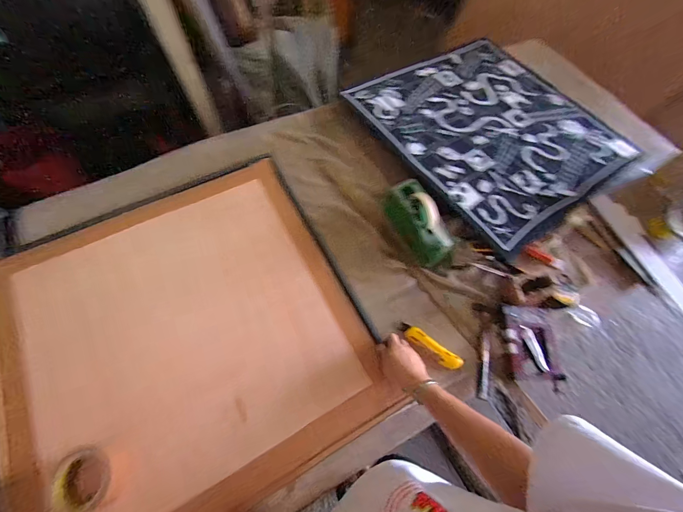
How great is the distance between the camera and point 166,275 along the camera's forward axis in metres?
0.760

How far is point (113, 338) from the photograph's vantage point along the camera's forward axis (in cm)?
68.5

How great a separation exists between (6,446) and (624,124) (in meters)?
2.190

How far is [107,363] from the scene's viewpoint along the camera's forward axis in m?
0.665

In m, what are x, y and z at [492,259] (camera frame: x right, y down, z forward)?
(0.366, 0.009, 0.749)

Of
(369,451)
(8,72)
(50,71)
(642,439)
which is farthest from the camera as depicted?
(642,439)

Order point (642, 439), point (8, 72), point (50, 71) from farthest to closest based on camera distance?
point (642, 439)
point (50, 71)
point (8, 72)

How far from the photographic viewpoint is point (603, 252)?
806mm

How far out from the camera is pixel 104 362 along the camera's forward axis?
0.665 meters

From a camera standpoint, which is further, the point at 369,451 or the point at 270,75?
the point at 270,75

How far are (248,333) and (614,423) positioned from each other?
171.2 centimetres

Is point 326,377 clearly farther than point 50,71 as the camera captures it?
No

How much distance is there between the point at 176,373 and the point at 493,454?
2.068 feet

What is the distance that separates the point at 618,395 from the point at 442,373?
1.365m

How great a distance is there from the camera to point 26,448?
0.578 meters

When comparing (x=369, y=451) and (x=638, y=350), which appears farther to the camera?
(x=638, y=350)

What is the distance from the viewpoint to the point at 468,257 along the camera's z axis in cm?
76.0

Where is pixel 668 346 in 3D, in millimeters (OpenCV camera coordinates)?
(1614, 446, 1525)

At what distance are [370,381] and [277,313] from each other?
0.258 meters

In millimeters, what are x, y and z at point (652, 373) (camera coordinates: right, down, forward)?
(1482, 558, 1470)

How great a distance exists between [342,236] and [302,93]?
1.148 metres

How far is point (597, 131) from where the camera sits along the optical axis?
0.996 meters

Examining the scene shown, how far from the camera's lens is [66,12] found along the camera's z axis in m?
0.750
